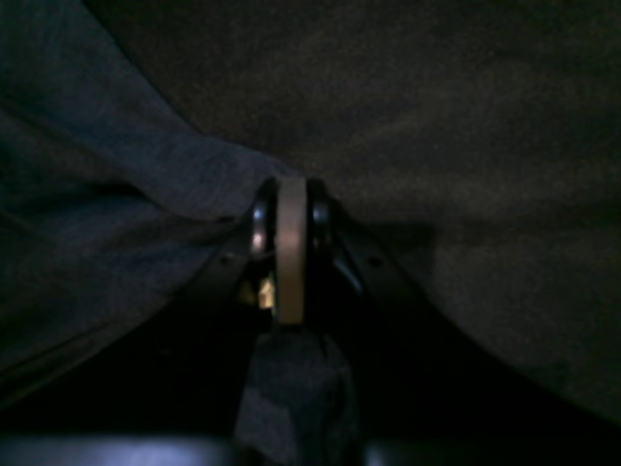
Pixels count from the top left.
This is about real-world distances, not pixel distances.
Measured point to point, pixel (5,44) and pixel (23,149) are 5.2 cm apart.
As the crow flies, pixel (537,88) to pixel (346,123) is 7.8 cm.
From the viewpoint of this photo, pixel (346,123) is 15.2 cm away.
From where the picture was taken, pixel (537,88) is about 14.5 cm away.
